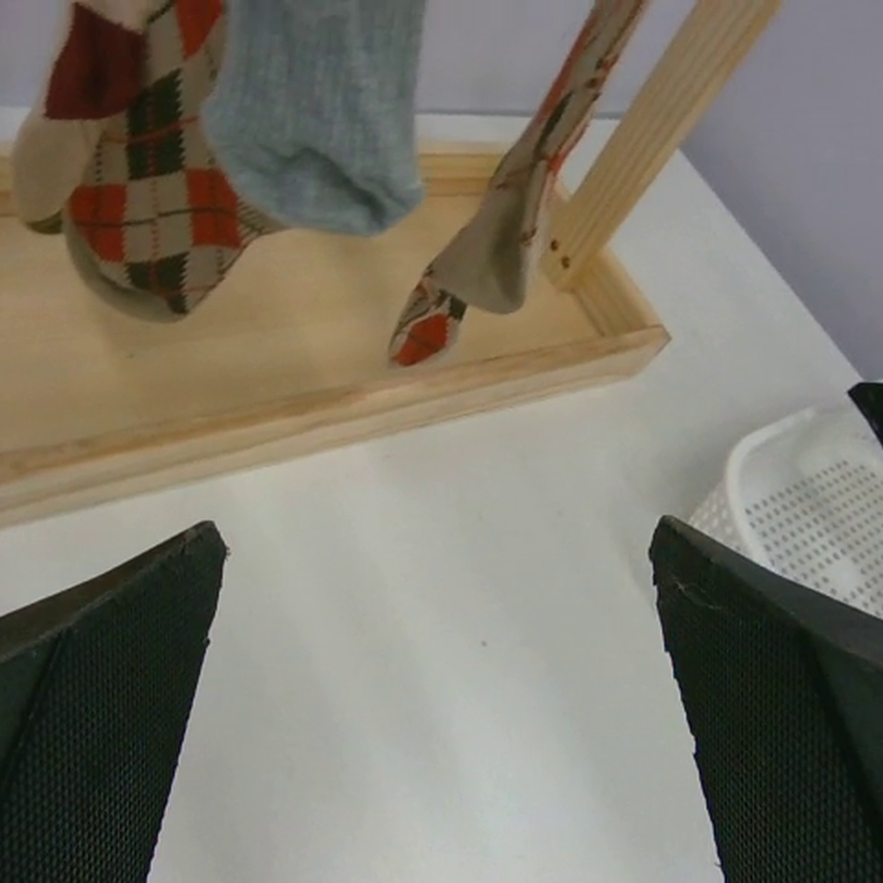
In the photo, is the grey sock seen at (322, 113) right or left of the thin argyle sock seen at (493, 258)?
Answer:
Left.
Would a 0.26 meters advance of the gripper push its fingertips past the spot where they're even with the thin argyle sock seen at (493, 258)? Yes or no?
Answer:
Yes.
For the grey sock seen at (322, 113) to reach the thin argyle sock seen at (493, 258), which vertical direction in the image does it need to move?
Answer:
Down.
